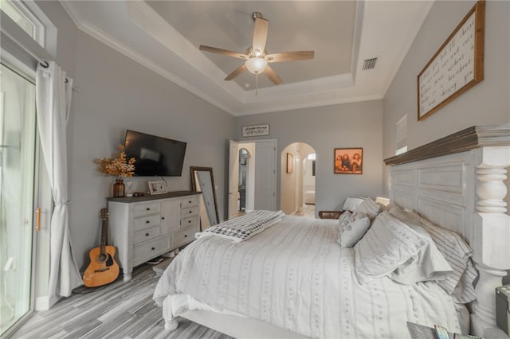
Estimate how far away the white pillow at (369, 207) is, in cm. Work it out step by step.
Opposite edges: (360, 203), (377, 215)
True size ≈ 22.1 cm
Size in the image = √((377 − 360)² + (215 − 203)²) = 21 px
Focal length ≈ 200 px
Depth = focal length × true size / size in the image = 200 × 22.1 / 21 = 210.5 cm
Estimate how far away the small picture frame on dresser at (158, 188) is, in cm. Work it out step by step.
Opposite edges: (148, 187), (166, 187)
True size ≈ 28.6 cm
Size in the image = 166 − 148 = 18 px
Depth = focal length × true size / size in the image = 200 × 28.6 / 18 = 317.8 cm
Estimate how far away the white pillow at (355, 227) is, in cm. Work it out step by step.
Opposite edges: (349, 212), (349, 247)
True size ≈ 29.5 cm
Size in the image = 247 − 212 = 35 px
Depth = focal length × true size / size in the image = 200 × 29.5 / 35 = 168.6 cm
